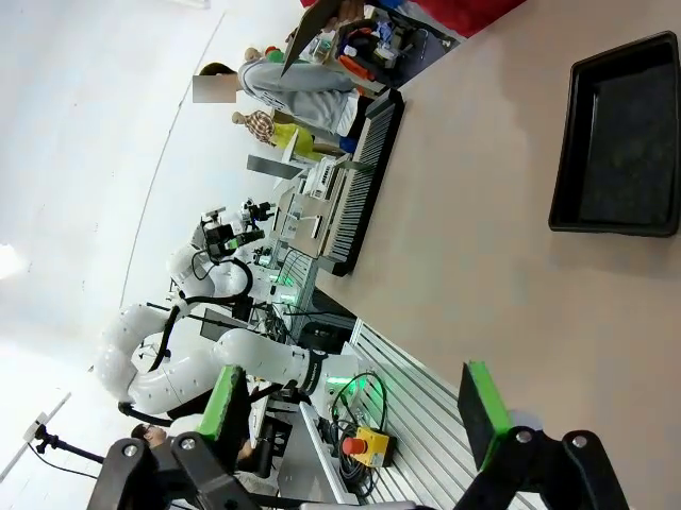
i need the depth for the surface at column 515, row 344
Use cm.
36
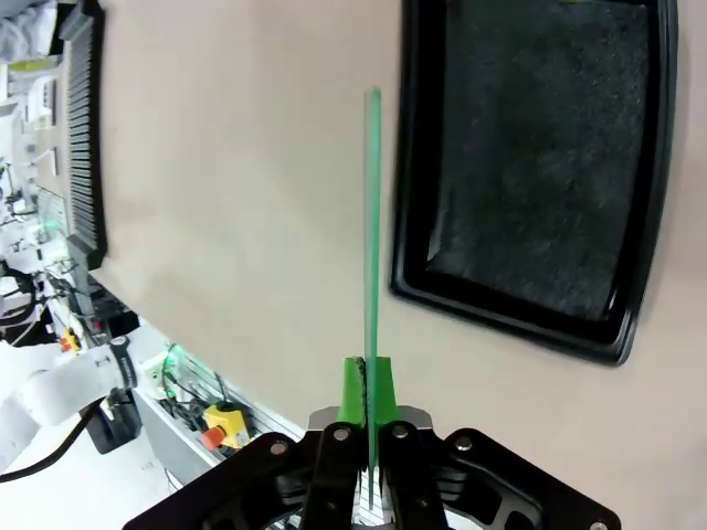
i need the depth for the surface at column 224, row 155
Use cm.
35
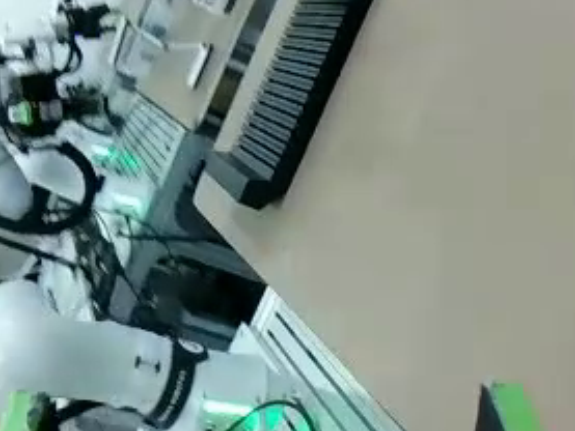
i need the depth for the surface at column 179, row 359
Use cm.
99
